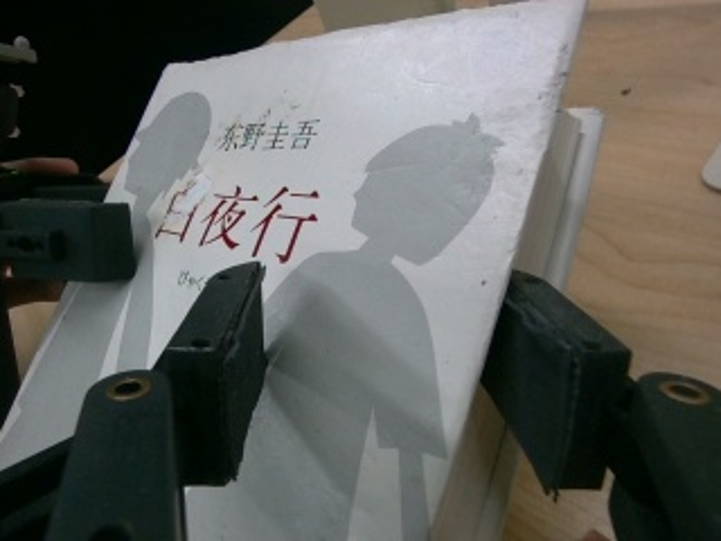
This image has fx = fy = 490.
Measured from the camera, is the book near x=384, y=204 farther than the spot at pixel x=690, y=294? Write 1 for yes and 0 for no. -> 0
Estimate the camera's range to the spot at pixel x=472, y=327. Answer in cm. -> roughly 8.2 cm
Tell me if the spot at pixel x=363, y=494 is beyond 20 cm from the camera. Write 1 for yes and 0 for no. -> 0
